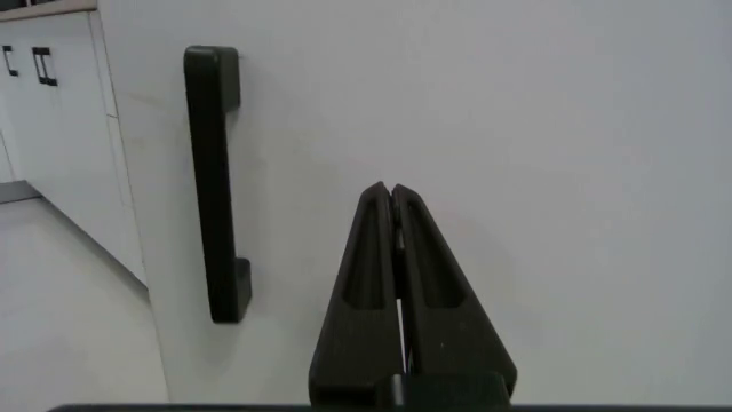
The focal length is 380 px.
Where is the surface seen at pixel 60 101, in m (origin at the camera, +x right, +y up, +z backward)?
(-0.879, 0.315, -1.079)

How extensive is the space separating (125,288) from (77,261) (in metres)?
0.321

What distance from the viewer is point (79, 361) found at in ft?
2.875

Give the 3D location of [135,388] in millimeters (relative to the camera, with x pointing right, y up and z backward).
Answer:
(-486, -383, -798)

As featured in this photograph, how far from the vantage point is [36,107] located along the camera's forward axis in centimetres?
124.7

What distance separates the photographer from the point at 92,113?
3.151ft

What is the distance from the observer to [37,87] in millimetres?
1171

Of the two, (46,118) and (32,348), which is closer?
(32,348)

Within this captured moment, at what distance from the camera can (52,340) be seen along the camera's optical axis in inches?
37.00

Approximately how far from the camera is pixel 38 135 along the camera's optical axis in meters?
1.340

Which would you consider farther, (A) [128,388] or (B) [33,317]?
(B) [33,317]

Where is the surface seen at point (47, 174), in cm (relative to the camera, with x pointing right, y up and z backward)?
(-121.6, 13.6, -143.4)

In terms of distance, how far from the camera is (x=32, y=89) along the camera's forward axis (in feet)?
3.954

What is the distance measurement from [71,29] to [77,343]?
76.4 centimetres

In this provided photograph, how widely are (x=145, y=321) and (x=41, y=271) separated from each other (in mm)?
551

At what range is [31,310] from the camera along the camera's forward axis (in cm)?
105.4

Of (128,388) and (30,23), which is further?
(30,23)

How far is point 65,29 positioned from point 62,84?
0.646 ft

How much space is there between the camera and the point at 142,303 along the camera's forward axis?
3.533 feet

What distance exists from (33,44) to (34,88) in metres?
0.184

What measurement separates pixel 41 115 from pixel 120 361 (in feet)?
2.976
